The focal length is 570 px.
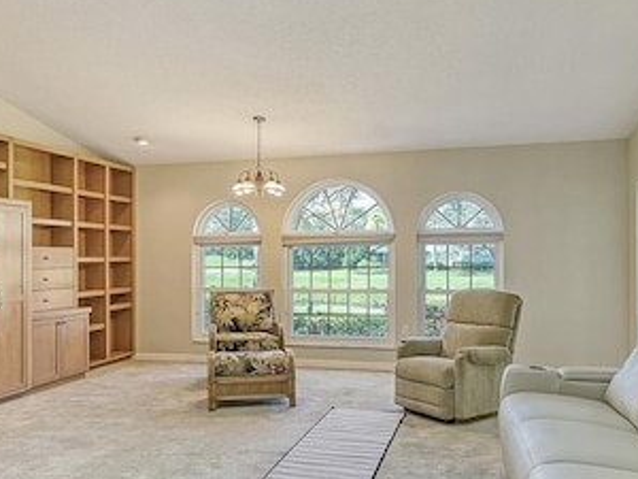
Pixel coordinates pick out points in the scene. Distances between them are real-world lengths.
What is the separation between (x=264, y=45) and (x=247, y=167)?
8.78 ft

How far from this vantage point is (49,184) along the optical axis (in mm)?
6173

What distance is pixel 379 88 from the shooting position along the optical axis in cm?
493

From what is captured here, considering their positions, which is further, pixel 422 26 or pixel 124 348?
pixel 124 348

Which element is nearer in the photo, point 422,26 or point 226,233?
point 422,26

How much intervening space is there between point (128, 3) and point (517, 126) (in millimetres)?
3685

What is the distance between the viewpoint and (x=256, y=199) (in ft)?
22.8

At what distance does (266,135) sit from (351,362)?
272 cm

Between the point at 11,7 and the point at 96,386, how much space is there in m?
3.48

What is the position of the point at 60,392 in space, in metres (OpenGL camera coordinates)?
(-2.45, -1.46, -5.43)

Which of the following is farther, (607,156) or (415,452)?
(607,156)

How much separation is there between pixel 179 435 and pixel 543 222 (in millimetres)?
4175

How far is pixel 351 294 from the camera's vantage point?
6.68 metres

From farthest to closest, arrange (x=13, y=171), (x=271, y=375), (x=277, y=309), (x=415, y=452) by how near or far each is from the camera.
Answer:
(x=277, y=309) → (x=13, y=171) → (x=271, y=375) → (x=415, y=452)

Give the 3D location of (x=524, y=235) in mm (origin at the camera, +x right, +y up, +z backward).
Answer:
(2175, 40, -6048)

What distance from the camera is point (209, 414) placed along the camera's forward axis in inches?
183

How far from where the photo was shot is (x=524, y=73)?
15.0 ft

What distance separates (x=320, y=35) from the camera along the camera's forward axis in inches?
166

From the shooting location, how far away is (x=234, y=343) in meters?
5.41

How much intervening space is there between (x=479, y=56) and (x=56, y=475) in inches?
159

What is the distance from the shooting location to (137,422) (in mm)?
4417

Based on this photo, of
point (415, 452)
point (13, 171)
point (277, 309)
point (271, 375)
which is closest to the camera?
point (415, 452)

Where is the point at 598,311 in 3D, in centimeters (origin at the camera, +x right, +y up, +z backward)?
(286, -74, -580)
